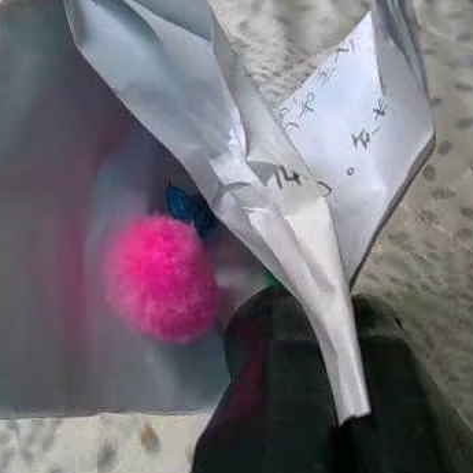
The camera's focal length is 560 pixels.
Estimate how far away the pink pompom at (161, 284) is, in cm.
10.3
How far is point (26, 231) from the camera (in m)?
0.082
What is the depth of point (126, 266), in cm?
9.6
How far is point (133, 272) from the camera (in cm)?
9.6
